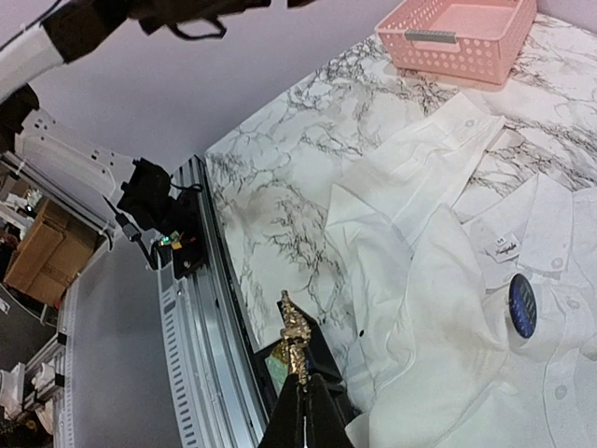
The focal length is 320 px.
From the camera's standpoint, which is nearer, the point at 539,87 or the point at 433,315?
the point at 433,315

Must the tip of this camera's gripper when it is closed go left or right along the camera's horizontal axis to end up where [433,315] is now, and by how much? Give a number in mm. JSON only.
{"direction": "right", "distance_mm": 82}

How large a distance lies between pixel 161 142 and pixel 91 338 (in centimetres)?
44.5

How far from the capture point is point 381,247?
11.07 inches

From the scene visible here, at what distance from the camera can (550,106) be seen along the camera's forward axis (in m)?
0.30

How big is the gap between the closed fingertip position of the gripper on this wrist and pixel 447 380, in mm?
124

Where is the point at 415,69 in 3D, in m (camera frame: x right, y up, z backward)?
(0.186, 0.247, -0.450)

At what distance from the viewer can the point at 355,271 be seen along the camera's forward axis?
296mm

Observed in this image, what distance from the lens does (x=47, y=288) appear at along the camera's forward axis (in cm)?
68.5

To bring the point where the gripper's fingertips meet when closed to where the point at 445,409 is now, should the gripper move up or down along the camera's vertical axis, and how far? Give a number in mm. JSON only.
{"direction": "down", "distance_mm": 62}

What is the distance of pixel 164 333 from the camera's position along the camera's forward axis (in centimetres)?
43.9

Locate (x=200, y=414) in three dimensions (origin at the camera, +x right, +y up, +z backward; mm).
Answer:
(-125, -240, -335)

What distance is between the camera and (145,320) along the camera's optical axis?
0.48m

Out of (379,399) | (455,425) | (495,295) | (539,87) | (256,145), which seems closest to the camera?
(455,425)

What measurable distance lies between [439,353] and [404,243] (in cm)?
14.1

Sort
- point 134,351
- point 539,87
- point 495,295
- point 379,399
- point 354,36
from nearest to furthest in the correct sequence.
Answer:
point 495,295 < point 379,399 < point 539,87 < point 134,351 < point 354,36

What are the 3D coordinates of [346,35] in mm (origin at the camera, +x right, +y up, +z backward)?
(101, 407, -604)

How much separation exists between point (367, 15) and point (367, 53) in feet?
0.44

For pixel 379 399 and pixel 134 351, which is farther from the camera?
pixel 134 351

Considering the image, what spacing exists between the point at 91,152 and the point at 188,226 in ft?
0.66

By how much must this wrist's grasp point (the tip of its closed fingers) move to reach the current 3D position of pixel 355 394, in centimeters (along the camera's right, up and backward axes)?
(5.0, -10.3, -16.5)

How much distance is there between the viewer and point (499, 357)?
0.14 meters

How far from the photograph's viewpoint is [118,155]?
1.354 ft

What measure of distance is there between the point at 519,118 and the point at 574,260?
199 millimetres

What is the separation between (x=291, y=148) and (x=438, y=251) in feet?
1.12

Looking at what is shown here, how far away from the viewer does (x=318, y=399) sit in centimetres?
7.2

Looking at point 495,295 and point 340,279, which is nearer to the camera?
point 495,295
